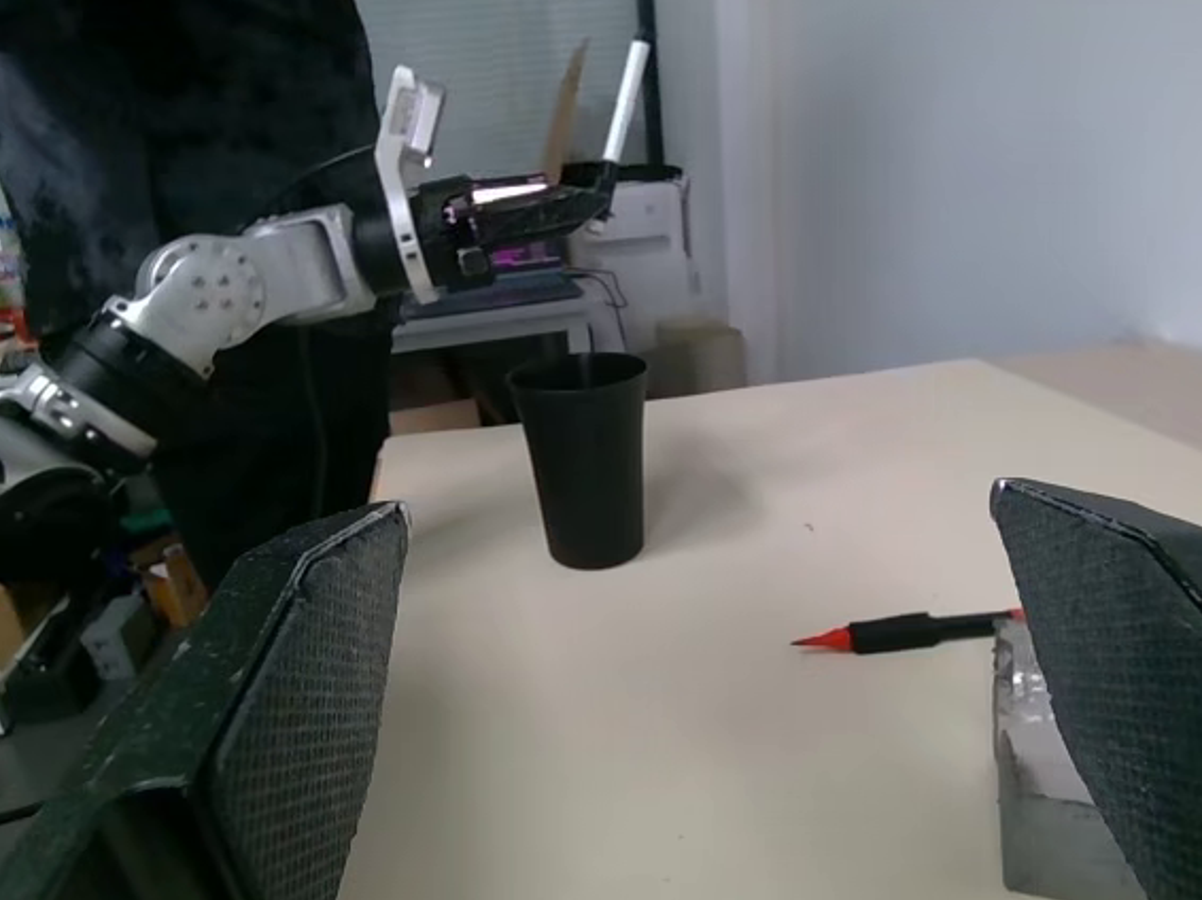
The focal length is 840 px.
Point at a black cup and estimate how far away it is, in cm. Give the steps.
Position in the image: (591, 453)
Endpoints: (531, 461), (642, 461)
Span in pixels = 642 − 531 = 111 px
True span ≈ 6.6 cm
Depth = focal length × true span / span in pixels = 840 × 6.6 / 111 = 49.9 cm
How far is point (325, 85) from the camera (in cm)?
82.4
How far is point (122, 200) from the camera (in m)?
0.728
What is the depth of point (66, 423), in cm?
39.7
